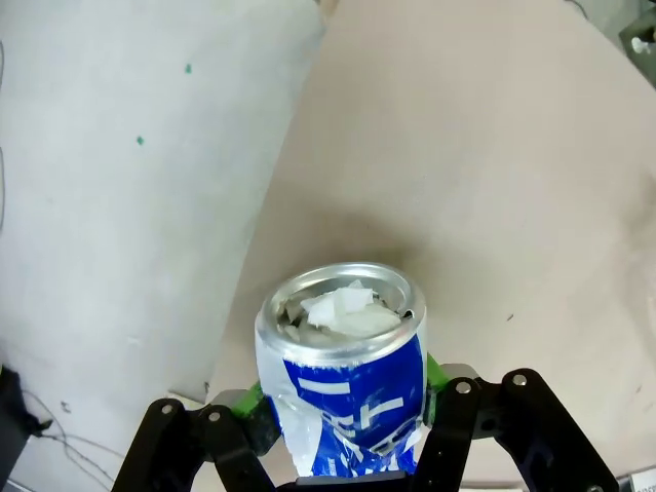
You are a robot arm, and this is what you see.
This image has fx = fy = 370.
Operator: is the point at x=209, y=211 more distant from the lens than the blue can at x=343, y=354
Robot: yep
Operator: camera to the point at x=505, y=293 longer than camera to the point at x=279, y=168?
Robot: yep
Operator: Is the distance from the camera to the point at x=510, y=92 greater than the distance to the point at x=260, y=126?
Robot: nope
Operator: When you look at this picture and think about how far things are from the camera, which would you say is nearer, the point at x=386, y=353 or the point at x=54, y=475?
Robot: Pretty sure it's the point at x=386, y=353.
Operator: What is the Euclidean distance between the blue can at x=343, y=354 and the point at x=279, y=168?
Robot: Roughly 76 mm.
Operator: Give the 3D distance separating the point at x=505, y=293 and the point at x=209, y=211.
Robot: Around 967 mm.
